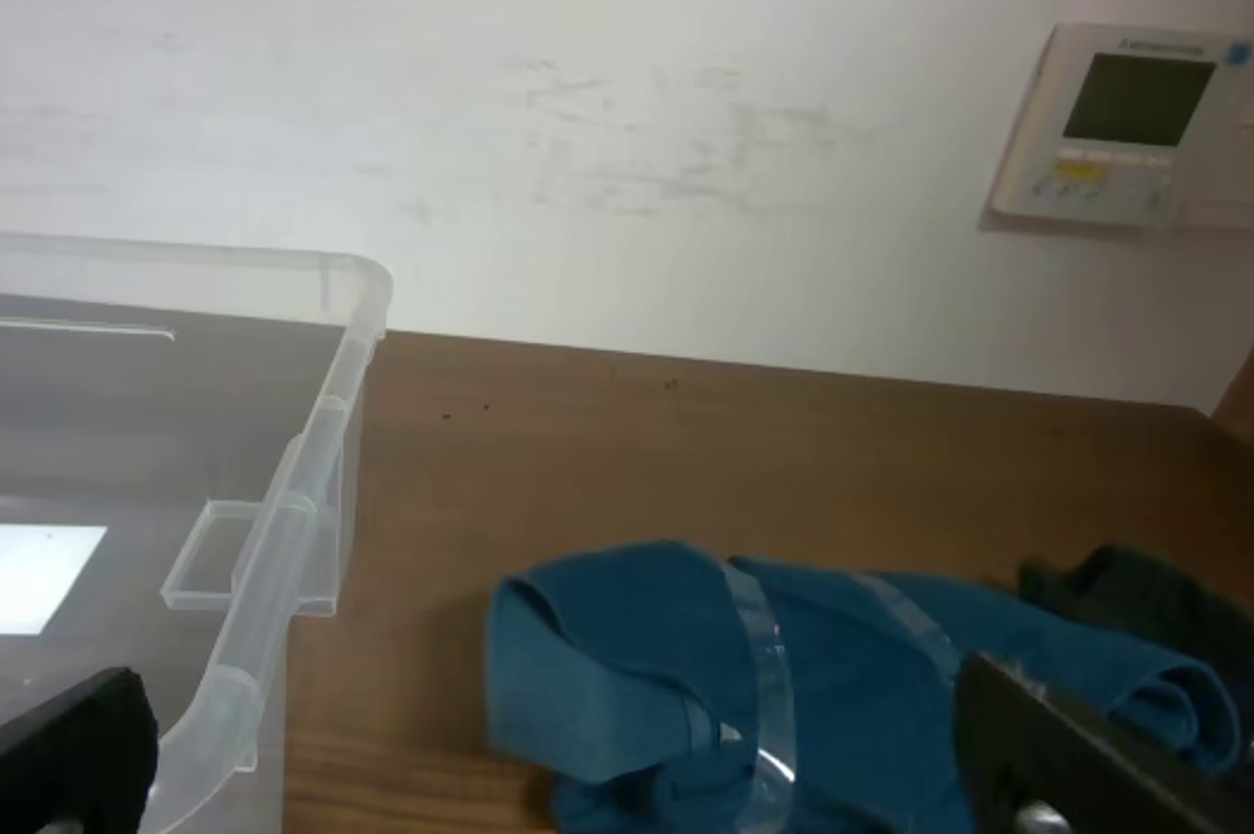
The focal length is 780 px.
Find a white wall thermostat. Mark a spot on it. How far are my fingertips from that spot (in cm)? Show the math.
Where the fingertips would meet: pixel (518, 710), depth ≈ 9.5 cm
White wall thermostat: pixel (1133, 96), depth ≈ 49.9 cm
Forward = object depth - fingertip depth = 49.9 - 9.5 = 40.4 cm
Right of the fingertips ≈ 40.0 cm
Down from the fingertips ≈ -25.0 cm
Total distance = √(forward² + right² + down²) = √(40.4² + 40.0² + (-25.0)²) = 62.1 cm
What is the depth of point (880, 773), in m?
0.227
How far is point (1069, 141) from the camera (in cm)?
51.6
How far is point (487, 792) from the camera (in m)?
0.273
